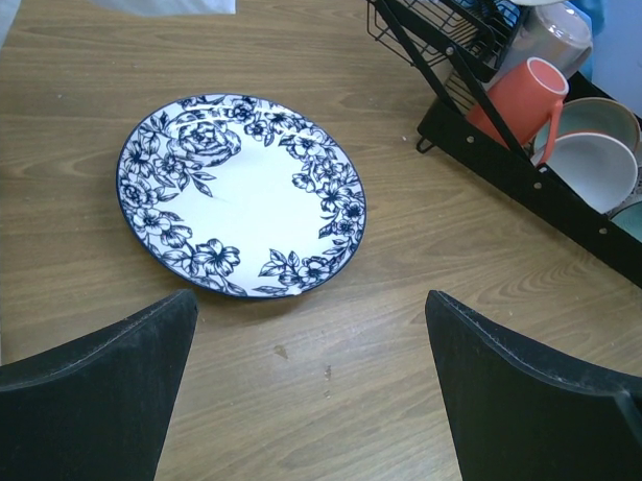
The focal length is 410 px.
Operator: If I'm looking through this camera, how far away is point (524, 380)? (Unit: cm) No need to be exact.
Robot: 7 cm.
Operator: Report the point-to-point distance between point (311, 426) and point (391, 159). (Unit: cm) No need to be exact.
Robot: 31 cm.
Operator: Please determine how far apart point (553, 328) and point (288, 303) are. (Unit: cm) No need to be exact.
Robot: 31 cm.
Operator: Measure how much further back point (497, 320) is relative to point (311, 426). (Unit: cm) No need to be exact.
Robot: 11 cm.
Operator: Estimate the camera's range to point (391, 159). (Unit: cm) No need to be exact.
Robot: 49 cm.
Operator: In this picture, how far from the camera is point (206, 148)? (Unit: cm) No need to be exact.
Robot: 38 cm.
